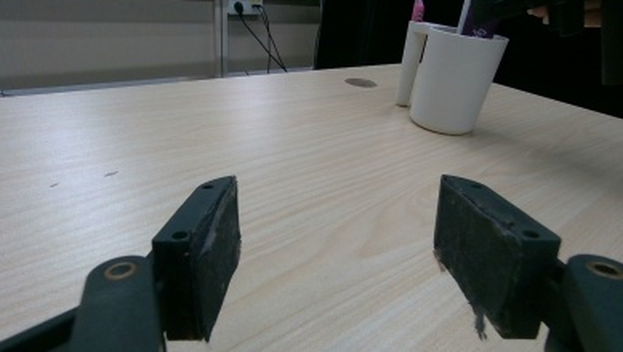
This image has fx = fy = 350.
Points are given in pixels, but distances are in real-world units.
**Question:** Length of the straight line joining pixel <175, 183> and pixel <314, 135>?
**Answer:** 14.1 centimeters or so.

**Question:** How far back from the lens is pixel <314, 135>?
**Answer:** Estimated at 32.9 centimeters.

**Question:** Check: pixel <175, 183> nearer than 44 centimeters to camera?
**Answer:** yes

